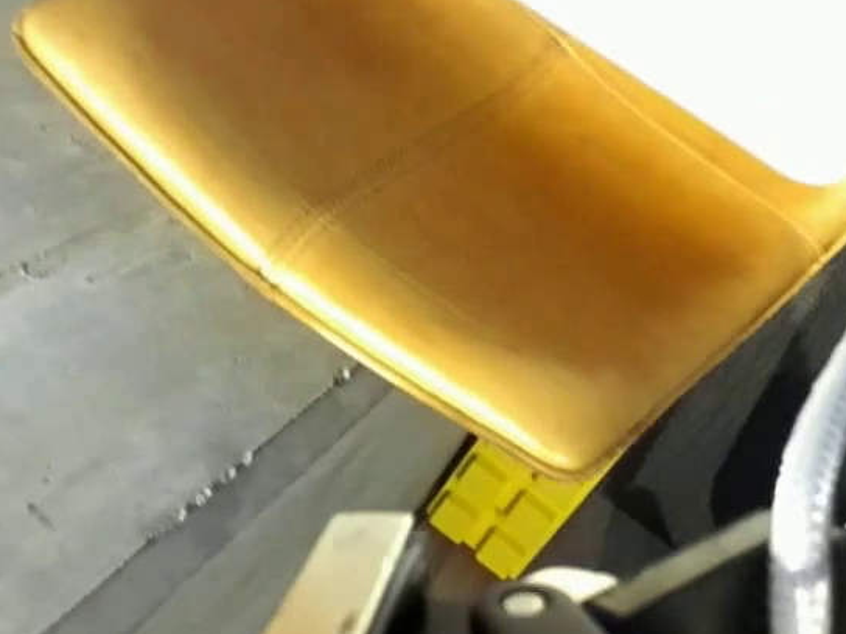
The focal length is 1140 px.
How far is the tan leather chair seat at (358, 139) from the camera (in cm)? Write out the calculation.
Physical size ≈ 41.1 cm
Edge pixels: (27, 12), (782, 302)
Apparent size = √((782 − 27)² + (302 − 12)²) = 809 px
Depth = focal length × physical size ÷ apparent size = 1140 × 41.1 ÷ 809 = 57.9 cm
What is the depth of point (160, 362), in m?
0.597
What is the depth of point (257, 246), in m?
0.538
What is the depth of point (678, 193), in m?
0.660
